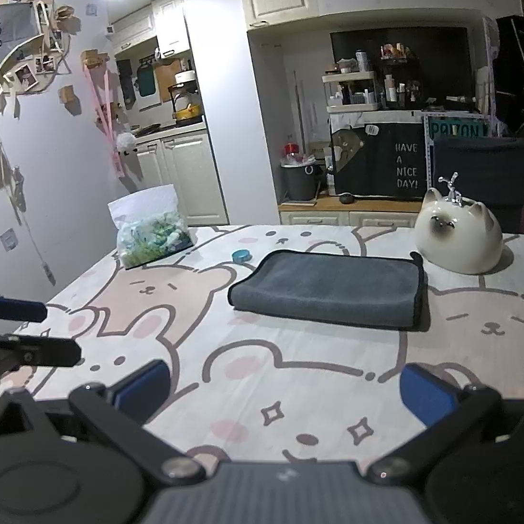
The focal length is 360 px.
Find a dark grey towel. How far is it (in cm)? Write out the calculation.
Pixel: (372, 292)
Endpoints: (230, 287), (423, 291)
Apparent span = sqrt((423 - 230)^2 + (291 - 287)^2) = 193 px
True span: about 30.5 cm
Depth = focal length * true span / apparent span = 360 * 30.5 / 193 = 56.9 cm
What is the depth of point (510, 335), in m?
0.420
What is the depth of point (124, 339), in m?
0.556
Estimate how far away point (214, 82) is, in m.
2.114
